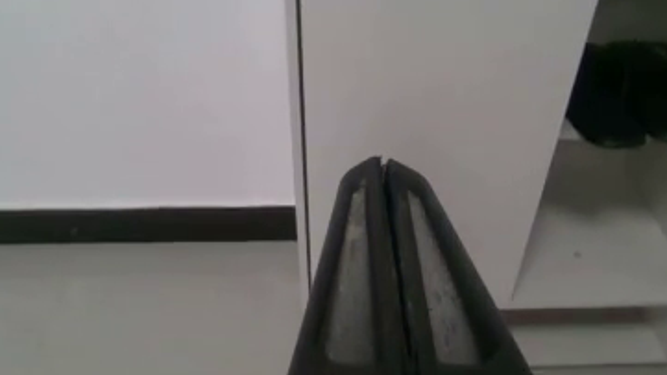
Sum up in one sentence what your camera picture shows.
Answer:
It shows my gripper in front of a white cabinet with an open shelf on the right and a white wall with a dark baseboard on the left.
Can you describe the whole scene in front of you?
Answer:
My dark gripper fingers are in the lower middle of the view, in front of a white cabinet panel. To the left is a plain white wall with a black baseboard above a pale floor. On the right is an open white shelf with dark items that look like shoes on it.
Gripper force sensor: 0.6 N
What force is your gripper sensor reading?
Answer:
0.6 N
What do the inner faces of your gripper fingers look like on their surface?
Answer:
They have mottled grey patches framed by dark edges.
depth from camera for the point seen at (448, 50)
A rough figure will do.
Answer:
The point seen at (448, 50) is at a depth of 51 cm.
